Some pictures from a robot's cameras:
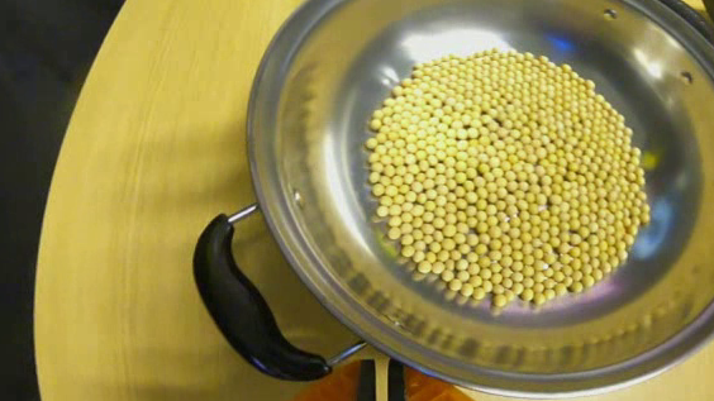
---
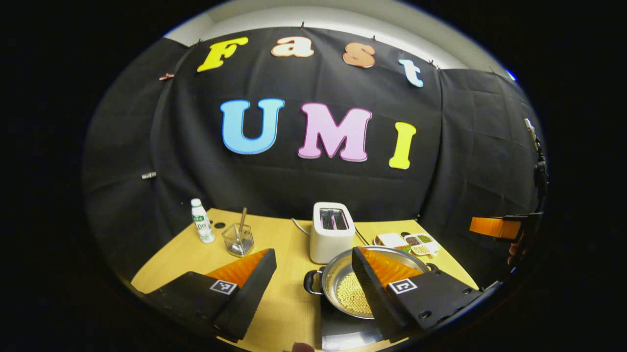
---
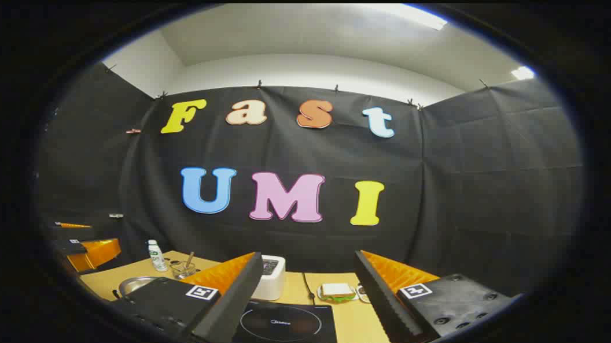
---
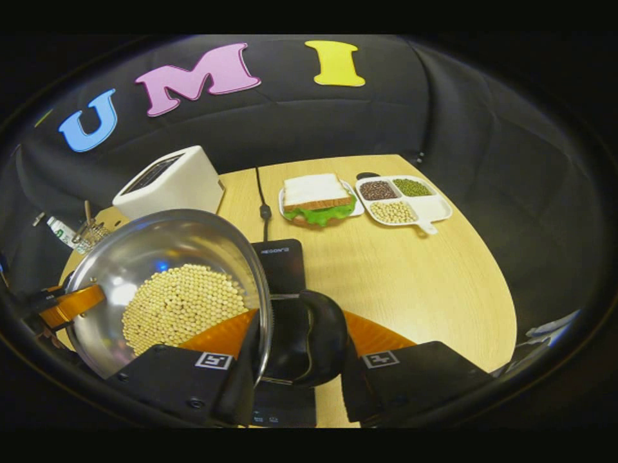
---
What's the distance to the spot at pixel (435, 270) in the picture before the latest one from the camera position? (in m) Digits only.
0.596
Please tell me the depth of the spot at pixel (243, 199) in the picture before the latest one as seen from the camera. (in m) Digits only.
0.813
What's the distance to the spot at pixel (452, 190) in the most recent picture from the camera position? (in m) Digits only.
0.602
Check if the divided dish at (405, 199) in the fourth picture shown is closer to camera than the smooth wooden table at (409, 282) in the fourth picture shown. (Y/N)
N.
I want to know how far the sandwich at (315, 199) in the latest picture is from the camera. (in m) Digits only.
0.285
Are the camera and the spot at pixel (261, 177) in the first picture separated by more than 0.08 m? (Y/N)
Y.
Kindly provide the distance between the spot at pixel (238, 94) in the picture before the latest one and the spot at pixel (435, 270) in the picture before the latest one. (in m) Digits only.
1.680
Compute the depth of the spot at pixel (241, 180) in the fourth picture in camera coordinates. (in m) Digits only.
0.427
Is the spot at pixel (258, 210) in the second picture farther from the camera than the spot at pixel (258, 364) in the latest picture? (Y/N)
Y.
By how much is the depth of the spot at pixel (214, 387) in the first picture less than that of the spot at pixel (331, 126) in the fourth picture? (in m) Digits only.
0.319
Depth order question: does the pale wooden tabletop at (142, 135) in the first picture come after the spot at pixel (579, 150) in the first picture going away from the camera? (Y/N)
Y.
